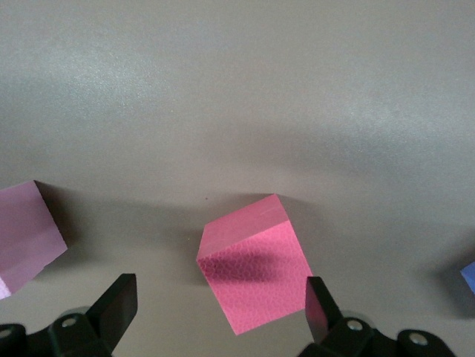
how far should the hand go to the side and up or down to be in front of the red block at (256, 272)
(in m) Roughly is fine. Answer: right by 0.02 m, up by 0.01 m
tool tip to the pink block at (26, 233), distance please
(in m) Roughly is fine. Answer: 0.14 m
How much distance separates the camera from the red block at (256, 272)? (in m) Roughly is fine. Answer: 0.18 m
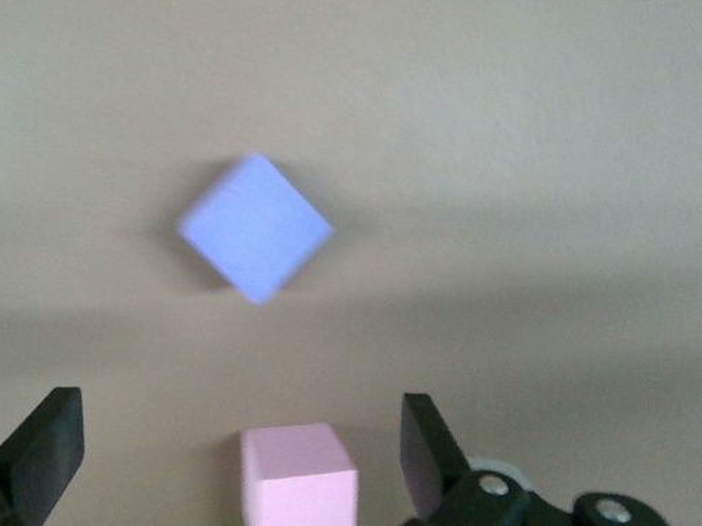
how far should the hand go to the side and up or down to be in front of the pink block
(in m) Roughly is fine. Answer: right by 0.02 m, down by 0.11 m
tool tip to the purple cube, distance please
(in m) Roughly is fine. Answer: 0.14 m
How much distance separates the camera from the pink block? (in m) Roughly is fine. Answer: 0.31 m
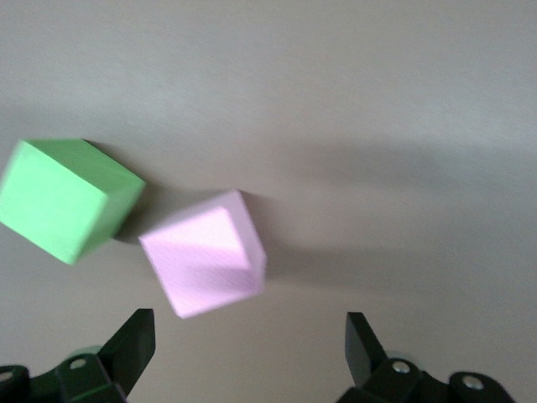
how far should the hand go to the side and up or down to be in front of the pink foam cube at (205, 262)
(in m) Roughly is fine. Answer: left by 0.03 m, up by 0.02 m
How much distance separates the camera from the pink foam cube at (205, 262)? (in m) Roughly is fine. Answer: 0.21 m
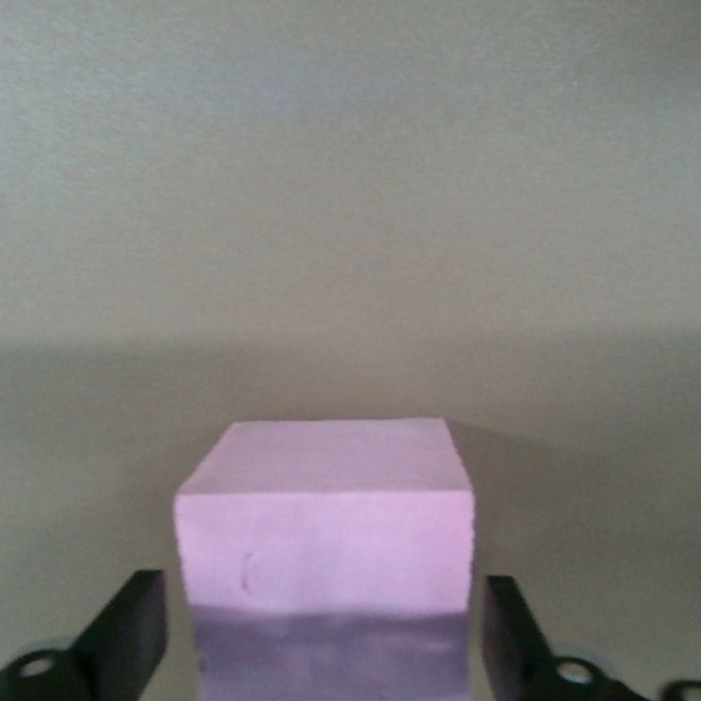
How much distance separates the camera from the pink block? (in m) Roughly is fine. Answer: 0.12 m
